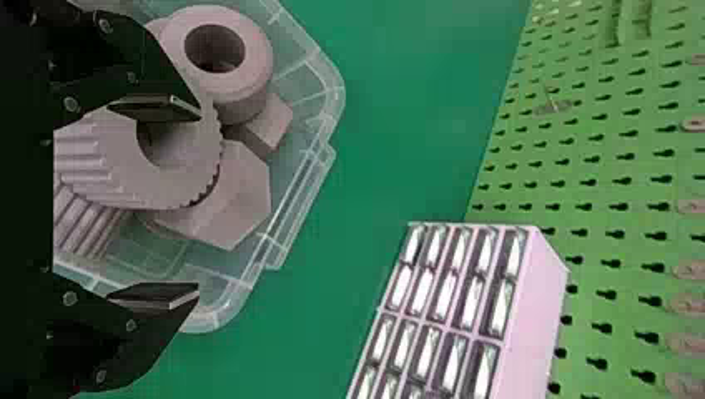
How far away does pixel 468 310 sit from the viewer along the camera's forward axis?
48.1 cm

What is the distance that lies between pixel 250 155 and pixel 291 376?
324 millimetres

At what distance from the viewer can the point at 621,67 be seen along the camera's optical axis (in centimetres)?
70.8

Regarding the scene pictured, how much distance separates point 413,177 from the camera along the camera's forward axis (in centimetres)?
66.3

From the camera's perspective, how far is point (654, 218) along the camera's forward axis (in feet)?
1.742

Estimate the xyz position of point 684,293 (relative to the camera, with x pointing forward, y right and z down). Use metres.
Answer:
(0.465, 0.432, 0.119)

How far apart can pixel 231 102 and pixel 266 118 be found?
0.221ft

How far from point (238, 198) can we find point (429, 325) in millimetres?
351

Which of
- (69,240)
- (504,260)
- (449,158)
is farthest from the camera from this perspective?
(449,158)

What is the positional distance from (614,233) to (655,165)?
0.426 feet

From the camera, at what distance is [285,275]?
1.581 ft

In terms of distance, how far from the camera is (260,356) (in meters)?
0.455

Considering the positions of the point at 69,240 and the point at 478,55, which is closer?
the point at 69,240

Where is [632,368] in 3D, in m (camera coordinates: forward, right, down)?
(0.459, 0.360, 0.214)

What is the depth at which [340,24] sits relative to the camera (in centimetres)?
56.3

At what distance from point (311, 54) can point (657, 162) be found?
22.78 inches

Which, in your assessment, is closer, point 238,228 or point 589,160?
point 238,228

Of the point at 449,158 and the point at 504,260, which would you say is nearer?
the point at 504,260

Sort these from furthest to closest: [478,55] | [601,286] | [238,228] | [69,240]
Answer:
[478,55] → [601,286] → [238,228] → [69,240]

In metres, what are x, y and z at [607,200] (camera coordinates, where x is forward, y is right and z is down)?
(0.591, 0.421, -0.004)

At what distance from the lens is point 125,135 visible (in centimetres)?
22.5

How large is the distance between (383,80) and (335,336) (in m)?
0.427

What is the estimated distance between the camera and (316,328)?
51.3 centimetres
